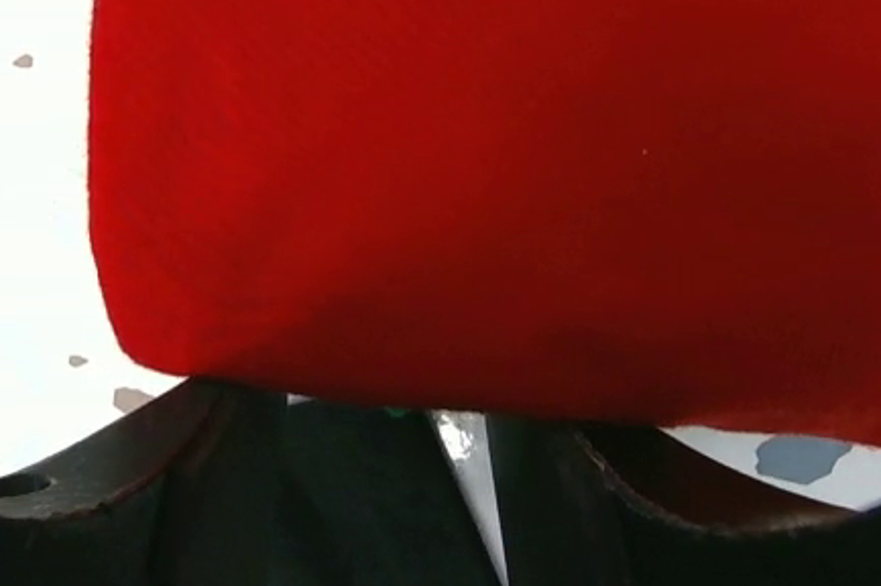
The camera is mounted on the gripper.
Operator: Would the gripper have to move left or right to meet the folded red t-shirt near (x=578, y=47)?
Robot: right
